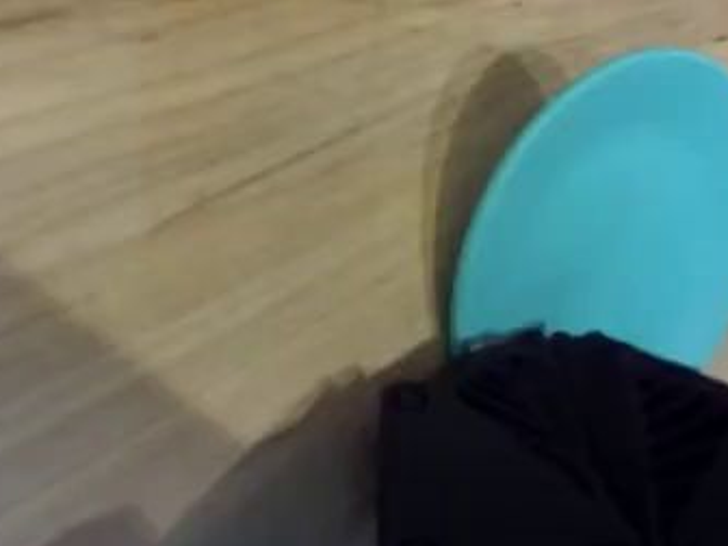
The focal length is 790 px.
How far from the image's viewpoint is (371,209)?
6.36 inches

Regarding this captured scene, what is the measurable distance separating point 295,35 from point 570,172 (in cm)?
8.1

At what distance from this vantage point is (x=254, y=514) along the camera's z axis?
140 millimetres

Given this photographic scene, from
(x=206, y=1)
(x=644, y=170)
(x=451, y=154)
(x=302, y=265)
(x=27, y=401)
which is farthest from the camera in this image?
(x=644, y=170)

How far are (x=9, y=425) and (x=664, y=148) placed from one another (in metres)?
0.164

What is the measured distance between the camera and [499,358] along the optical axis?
0.564 feet

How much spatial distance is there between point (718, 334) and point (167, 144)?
0.169 meters

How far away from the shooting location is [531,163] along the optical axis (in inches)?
7.33

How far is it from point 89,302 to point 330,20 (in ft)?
0.234

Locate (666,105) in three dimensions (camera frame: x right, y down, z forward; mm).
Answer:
(74, -41, 195)

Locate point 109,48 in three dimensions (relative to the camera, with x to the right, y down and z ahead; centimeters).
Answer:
(-3.6, -3.1, 11.1)

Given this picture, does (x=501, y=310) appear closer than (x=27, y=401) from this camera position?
No

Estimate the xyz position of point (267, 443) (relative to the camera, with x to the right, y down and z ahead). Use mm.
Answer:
(-17, 31, 141)

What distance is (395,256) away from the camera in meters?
0.170

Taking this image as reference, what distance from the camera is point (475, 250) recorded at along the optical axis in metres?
0.185

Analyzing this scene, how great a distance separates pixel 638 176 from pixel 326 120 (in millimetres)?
92

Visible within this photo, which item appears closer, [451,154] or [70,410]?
[70,410]

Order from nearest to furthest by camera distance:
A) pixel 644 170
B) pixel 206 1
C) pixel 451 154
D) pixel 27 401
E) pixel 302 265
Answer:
pixel 27 401 → pixel 206 1 → pixel 302 265 → pixel 451 154 → pixel 644 170

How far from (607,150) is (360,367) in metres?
0.084

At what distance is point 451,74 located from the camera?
18.3 cm

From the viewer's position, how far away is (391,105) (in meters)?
0.165

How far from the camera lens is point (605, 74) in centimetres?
18.3

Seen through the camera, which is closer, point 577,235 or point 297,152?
point 297,152
